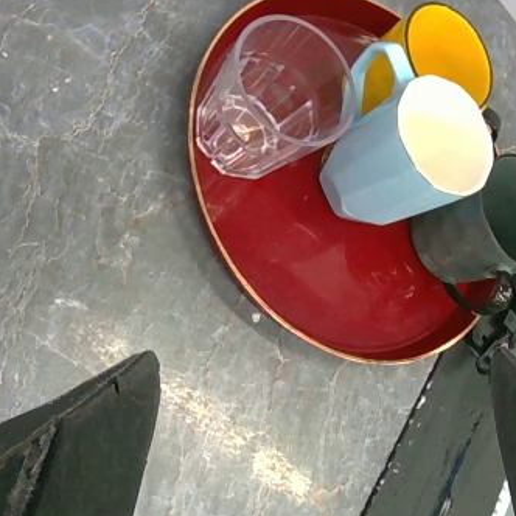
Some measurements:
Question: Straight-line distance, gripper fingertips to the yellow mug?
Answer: 38.6 cm

